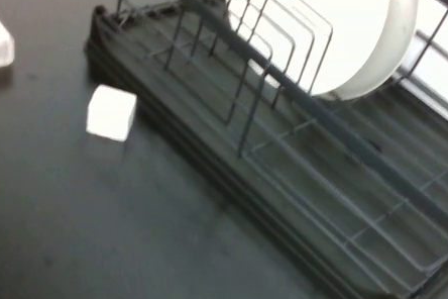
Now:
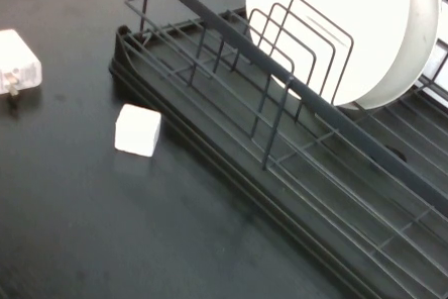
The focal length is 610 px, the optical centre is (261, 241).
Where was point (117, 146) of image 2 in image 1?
[89, 130]
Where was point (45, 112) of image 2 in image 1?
[15, 92]
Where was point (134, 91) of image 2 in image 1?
[109, 73]
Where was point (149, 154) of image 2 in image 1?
[123, 138]
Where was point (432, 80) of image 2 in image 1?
[410, 72]
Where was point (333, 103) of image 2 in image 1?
[311, 92]
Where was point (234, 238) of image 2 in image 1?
[207, 227]
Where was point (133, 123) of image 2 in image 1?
[107, 105]
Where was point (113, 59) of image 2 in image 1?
[88, 39]
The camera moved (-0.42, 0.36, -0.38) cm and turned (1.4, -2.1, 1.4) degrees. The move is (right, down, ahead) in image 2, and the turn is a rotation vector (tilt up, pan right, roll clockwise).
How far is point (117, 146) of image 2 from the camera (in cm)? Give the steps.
Match in image 1: (89, 130)
Lens distortion: small
Without the rotation = (89, 130) rotated by (-1.4, 2.1, -1.4) degrees = (111, 150)
Shift in x = 111 - 117 = -6 px, too small to triangulate
Depth ≈ 58.0 cm
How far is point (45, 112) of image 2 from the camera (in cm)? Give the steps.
Match in image 1: (15, 92)
Lens distortion: small
Without the rotation = (15, 92) rotated by (-1.4, 2.1, -1.4) degrees = (39, 115)
Shift in x = 39 - 45 = -6 px, too small to triangulate
Depth ≈ 57.8 cm
